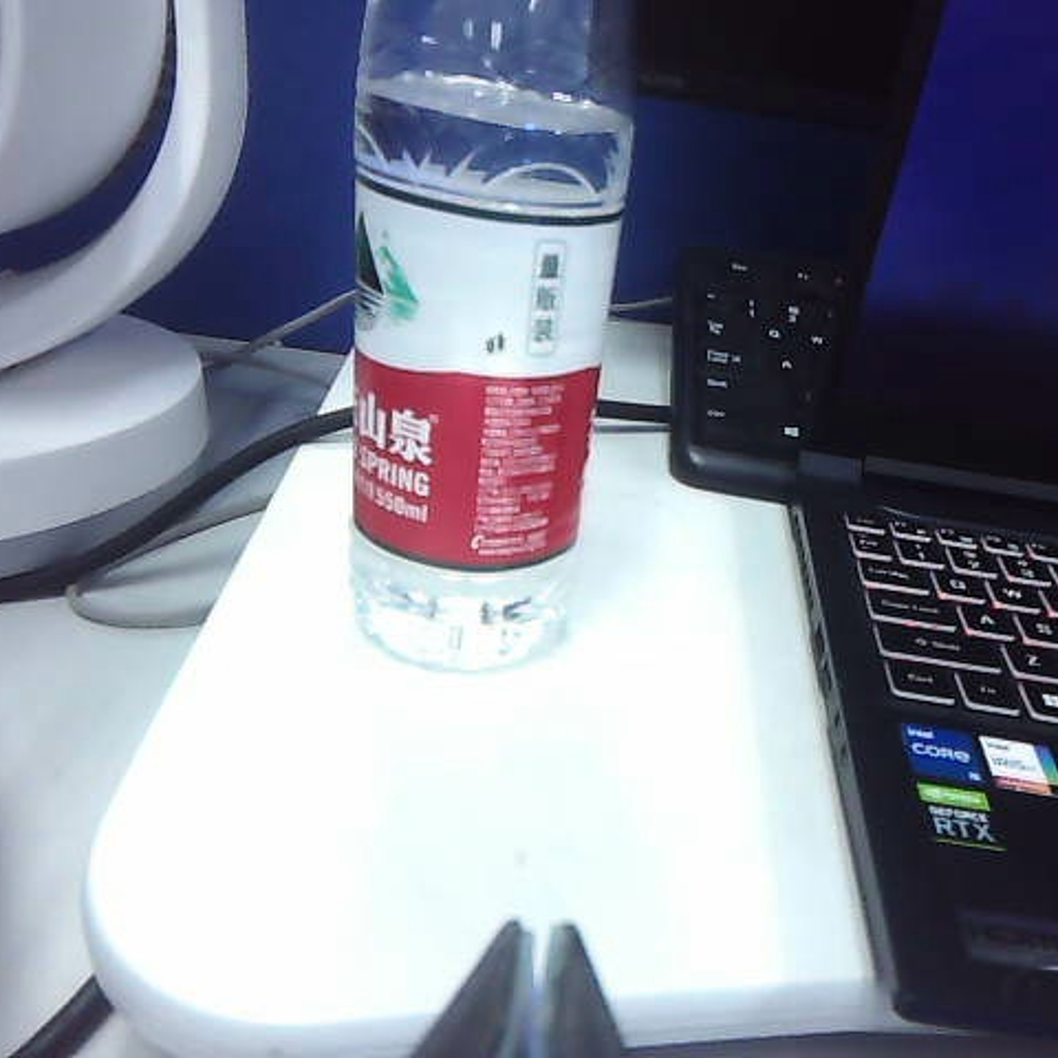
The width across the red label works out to 5.6 centimetres.
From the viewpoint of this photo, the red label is 24.1 centimetres away.
